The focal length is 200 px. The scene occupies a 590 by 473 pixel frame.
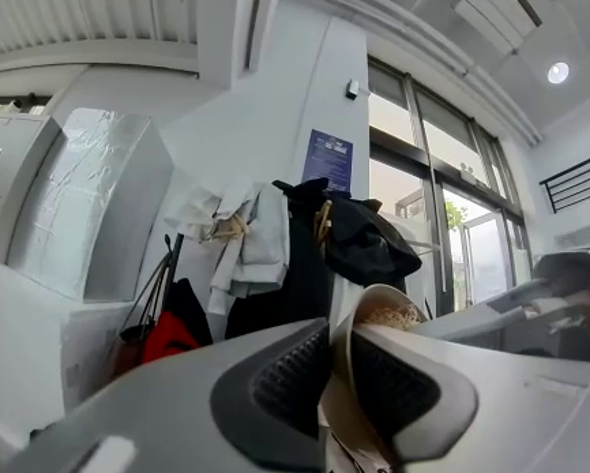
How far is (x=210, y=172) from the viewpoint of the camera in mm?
1062

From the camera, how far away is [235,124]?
117.0 cm

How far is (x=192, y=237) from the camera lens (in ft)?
2.355

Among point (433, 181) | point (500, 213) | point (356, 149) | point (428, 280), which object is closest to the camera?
point (356, 149)

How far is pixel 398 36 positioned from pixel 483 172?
8.954ft

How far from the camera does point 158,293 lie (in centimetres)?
67.7

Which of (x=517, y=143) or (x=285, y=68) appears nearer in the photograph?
(x=285, y=68)

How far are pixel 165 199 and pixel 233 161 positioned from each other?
0.409 meters

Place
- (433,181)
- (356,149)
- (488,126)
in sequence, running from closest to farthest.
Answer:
(356,149) → (433,181) → (488,126)

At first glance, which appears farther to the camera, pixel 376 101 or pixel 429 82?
pixel 429 82

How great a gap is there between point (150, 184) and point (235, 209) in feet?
1.590

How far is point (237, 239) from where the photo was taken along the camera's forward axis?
662 mm

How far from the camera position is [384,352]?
0.083 metres

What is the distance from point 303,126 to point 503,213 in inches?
129.43

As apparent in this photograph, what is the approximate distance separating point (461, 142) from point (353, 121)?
2.735m

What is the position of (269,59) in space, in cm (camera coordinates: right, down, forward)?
(-28.2, -148.2, 140.6)

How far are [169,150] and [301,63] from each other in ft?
4.442

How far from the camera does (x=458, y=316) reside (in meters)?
0.092

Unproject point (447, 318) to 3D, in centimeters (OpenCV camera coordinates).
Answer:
(8.8, 5.1, 9.7)

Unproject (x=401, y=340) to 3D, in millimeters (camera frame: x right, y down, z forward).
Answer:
(51, 53, 88)

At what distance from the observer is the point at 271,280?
0.620 meters

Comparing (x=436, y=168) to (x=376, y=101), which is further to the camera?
(x=376, y=101)

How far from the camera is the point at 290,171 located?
116.0cm
